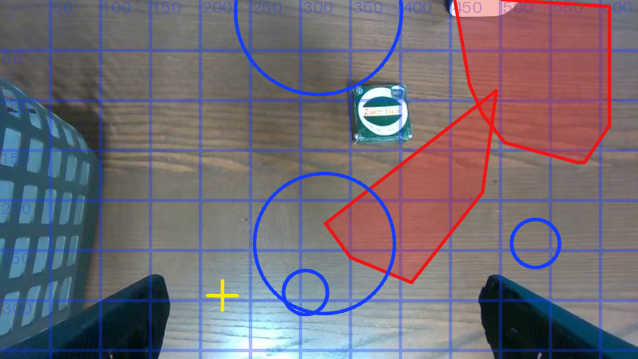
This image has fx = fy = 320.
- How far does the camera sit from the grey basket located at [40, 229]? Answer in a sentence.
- Seen from the camera, the grey basket located at [40, 229] lies at a depth of 240 millimeters.
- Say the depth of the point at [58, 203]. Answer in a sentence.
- Seen from the camera, the point at [58, 203] lies at a depth of 261 millimeters.
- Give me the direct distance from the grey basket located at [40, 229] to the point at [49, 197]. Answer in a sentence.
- As the crow flies, the grey basket located at [40, 229] to the point at [49, 197] is 25 millimeters.
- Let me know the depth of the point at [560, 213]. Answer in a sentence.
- The point at [560, 213] has a depth from the camera of 392 millimeters.
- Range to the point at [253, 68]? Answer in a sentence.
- The point at [253, 68] lies at roughly 390 millimeters from the camera.
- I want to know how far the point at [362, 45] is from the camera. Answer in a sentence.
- From where the picture was taken, the point at [362, 45] is about 407 millimeters away.
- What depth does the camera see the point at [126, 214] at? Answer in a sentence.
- The camera sees the point at [126, 214] at a depth of 350 millimeters.
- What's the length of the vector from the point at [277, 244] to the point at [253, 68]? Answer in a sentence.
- From the point at [277, 244] to the point at [253, 68] it is 211 millimeters.
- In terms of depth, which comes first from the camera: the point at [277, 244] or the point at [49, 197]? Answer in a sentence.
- Of the point at [277, 244] and the point at [49, 197], nearest the camera position is the point at [49, 197].
